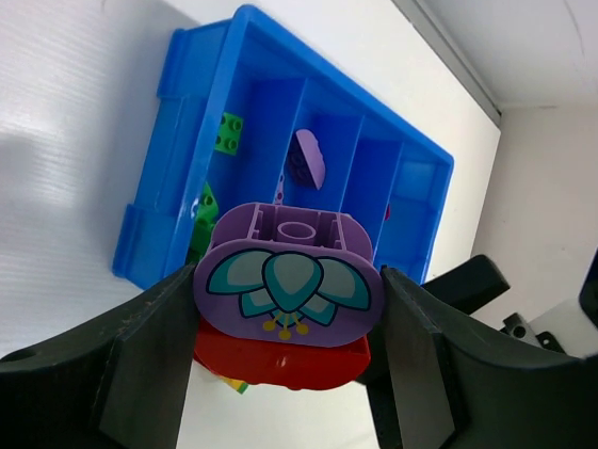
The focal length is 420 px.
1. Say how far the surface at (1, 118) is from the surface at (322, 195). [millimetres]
251 mm
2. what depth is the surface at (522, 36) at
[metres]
0.614 m
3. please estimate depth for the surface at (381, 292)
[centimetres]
13.2 cm
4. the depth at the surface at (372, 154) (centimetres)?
46.0 cm
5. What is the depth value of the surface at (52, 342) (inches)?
3.2 in
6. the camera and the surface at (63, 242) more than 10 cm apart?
yes
